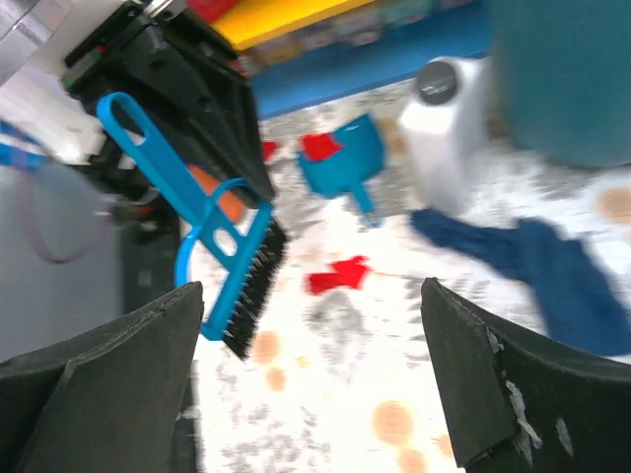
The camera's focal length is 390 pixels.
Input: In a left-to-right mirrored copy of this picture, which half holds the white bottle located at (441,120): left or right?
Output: left
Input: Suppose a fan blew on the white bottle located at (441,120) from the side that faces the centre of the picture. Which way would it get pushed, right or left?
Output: right
